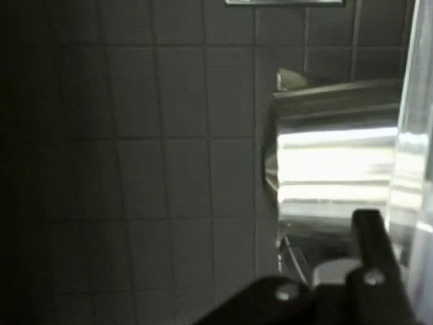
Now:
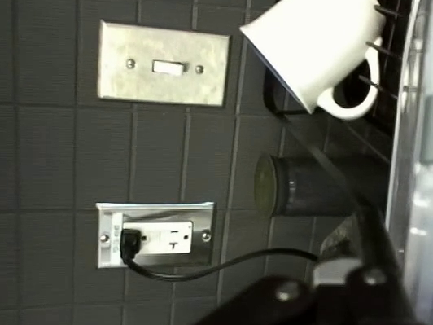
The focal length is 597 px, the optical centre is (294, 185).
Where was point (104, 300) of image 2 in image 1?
[236, 43]
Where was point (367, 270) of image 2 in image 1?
on the gripper
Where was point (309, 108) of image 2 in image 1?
out of view
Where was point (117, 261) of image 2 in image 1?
out of view
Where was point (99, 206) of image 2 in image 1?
out of view
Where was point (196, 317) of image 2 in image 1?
[330, 68]
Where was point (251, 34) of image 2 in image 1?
out of view
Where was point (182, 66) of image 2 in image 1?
out of view
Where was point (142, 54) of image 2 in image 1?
out of view
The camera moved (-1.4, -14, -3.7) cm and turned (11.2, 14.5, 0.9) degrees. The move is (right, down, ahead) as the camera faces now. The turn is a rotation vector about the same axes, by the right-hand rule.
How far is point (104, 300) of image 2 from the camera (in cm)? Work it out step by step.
Match in image 1: (236, 43)
Lens distortion: small
Without the rotation = (236, 43) rotated by (-11.2, -14.5, -0.9) degrees = (78, 160)
Shift in y = 160 − 300 = -140 px
Pixels from centre = 160 − 185 = -25 px
Depth = (focal length × move down − pixels from centre × move ahead) / shift = (597 × (-14) − (-25) × (-3.7)) / (-140) = (-8358 − 92.5) / (-140) = -8450.5 / (-140) = 60.4 cm
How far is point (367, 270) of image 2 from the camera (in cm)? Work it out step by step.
Match in image 1: it moves with the camera, so can't triangulate
Depth by eye ≈ 13.0 cm
